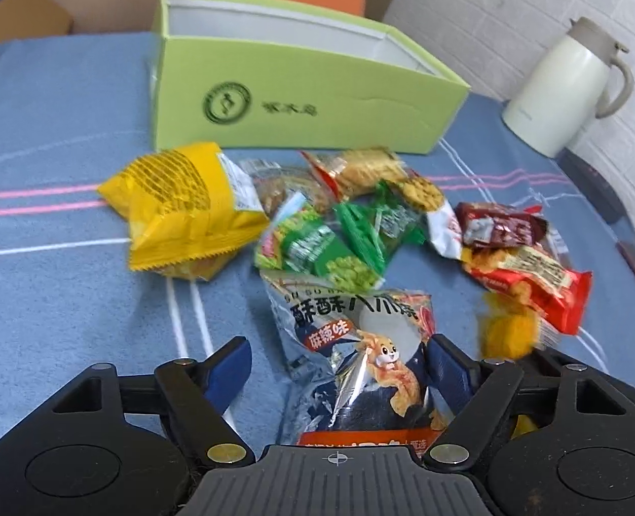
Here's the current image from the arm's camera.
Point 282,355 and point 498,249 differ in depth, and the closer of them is point 282,355.
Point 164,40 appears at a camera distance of 193 millimetres.
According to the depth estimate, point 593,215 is 494 millimetres from the camera.
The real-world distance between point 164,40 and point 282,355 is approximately 200 millimetres.
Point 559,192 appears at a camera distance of 479 millimetres.
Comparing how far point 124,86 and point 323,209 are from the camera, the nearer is point 323,209.
